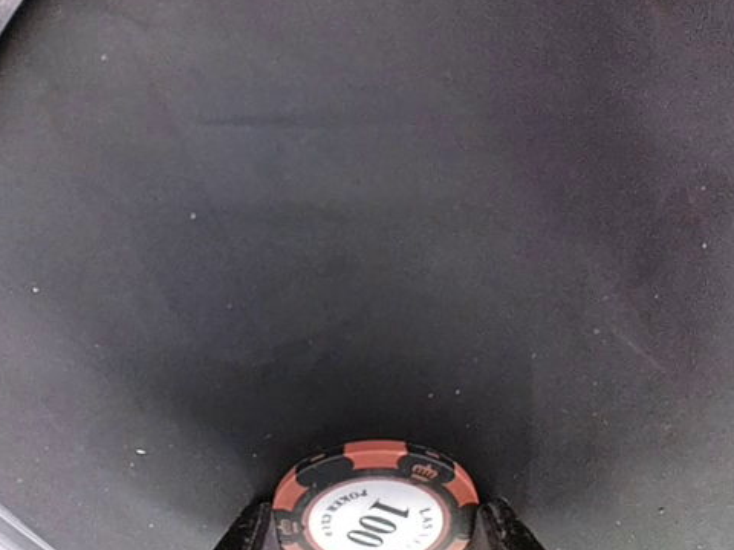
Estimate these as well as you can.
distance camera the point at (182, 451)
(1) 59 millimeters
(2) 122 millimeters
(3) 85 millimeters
3
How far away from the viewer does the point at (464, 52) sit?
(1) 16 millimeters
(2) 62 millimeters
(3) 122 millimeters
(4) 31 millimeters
2
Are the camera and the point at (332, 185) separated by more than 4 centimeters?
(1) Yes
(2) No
1
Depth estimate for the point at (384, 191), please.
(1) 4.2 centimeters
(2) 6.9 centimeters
2
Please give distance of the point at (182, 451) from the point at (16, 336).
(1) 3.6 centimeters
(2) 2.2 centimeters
1
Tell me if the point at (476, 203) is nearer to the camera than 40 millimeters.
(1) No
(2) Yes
1
